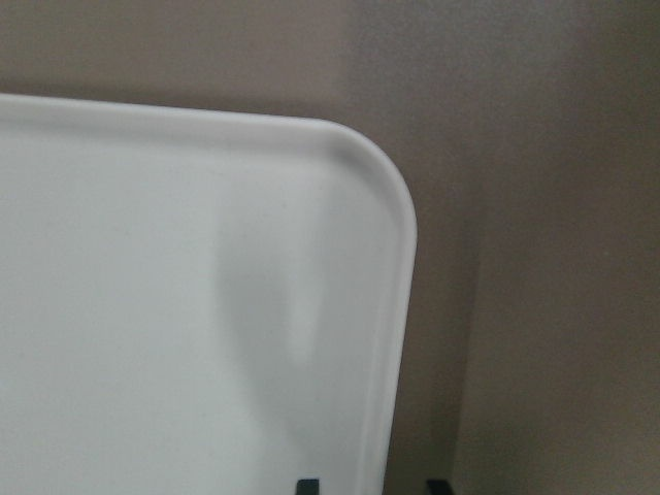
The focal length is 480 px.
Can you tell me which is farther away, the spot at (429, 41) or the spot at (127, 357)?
The spot at (127, 357).
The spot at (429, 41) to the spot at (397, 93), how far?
2cm.
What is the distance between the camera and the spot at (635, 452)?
15cm.
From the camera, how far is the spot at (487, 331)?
15cm.
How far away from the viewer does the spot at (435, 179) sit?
15cm.
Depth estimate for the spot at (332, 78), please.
16cm.
